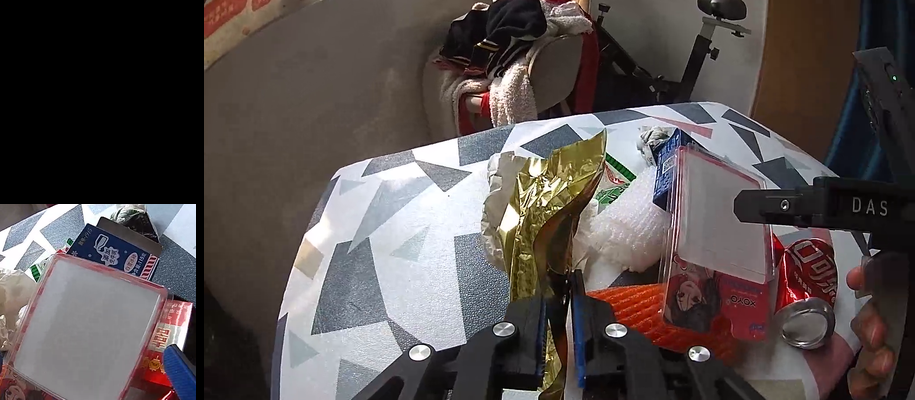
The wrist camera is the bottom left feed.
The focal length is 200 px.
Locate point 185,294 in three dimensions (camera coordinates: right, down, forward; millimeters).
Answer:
(100, -8, 214)

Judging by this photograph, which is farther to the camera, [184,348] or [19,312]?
[19,312]

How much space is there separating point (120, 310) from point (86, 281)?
34mm

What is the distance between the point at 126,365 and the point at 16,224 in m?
0.480

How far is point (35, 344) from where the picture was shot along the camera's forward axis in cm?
15.3

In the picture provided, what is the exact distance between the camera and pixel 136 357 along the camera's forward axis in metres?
0.135

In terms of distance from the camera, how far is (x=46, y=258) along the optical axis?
0.336 m

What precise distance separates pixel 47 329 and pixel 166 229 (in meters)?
0.233

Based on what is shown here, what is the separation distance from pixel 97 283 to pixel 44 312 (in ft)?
0.159

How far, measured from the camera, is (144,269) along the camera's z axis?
6.91 inches

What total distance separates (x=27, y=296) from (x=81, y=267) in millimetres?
118

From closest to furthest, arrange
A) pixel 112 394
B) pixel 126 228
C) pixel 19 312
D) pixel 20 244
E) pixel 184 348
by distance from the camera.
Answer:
pixel 112 394
pixel 184 348
pixel 126 228
pixel 19 312
pixel 20 244

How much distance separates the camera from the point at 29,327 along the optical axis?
6.17 inches

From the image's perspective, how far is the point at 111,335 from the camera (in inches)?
5.56

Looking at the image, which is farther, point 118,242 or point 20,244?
point 20,244

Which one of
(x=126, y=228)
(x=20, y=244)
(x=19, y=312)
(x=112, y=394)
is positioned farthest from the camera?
(x=20, y=244)

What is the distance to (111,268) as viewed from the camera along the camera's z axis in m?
0.148

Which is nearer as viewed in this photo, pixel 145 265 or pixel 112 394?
pixel 112 394

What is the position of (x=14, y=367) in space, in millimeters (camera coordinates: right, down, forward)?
(-70, 57, 154)

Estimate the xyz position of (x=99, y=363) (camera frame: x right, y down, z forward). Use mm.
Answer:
(1, 44, 139)

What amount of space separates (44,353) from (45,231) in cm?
31.4

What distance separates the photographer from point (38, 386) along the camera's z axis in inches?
5.74

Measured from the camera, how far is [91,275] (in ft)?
0.490
